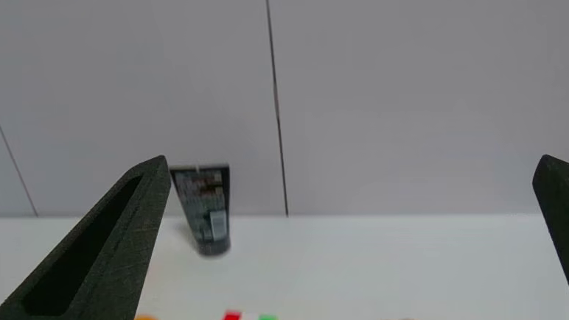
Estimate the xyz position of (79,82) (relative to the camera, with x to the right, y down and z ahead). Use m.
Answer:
(-0.270, -0.102, 0.652)

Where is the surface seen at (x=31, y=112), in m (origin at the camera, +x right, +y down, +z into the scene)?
(-0.350, -0.064, 0.684)

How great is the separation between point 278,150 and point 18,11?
0.36m

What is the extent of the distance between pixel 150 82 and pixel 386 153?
1.073 ft

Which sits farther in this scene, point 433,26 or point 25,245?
point 25,245

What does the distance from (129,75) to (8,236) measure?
0.33m

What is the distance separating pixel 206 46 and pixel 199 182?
0.551 feet

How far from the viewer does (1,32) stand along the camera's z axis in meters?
0.63

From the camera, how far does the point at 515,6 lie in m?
0.54

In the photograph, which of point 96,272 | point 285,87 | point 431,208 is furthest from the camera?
point 431,208

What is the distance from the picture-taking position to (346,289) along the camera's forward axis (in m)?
0.57

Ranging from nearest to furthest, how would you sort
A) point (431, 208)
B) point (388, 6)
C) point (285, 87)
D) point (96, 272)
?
1. point (96, 272)
2. point (388, 6)
3. point (285, 87)
4. point (431, 208)

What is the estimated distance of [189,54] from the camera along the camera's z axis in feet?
2.02

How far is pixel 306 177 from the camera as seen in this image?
2.250ft

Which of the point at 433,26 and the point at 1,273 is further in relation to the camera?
the point at 1,273

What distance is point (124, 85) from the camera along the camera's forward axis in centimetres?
64.6

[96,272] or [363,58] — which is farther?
[363,58]

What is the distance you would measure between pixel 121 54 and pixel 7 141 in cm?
24.0

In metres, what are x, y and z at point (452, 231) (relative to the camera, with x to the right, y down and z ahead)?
(0.235, 0.100, 0.653)

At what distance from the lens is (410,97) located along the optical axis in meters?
0.61

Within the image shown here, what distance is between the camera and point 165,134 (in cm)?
67.7

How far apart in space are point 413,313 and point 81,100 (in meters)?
0.51

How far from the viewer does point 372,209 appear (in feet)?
2.30
